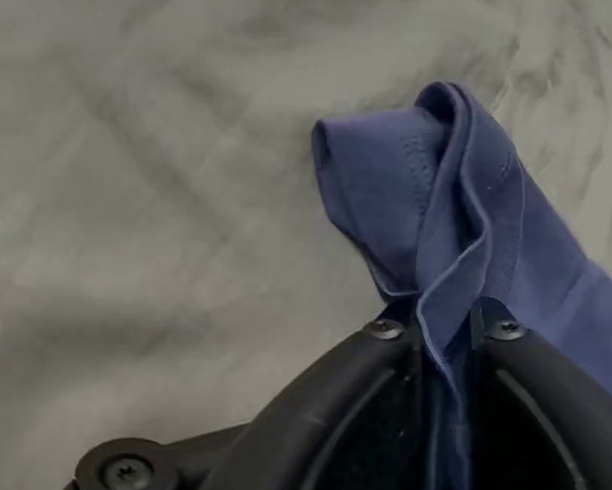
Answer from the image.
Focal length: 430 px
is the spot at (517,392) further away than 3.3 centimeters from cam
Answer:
Yes
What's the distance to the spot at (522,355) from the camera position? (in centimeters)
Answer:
It's 7.6 centimeters away.
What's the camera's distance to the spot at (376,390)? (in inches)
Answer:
The spot at (376,390) sits about 3.2 inches away.
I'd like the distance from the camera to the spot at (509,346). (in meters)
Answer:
About 0.080 meters.
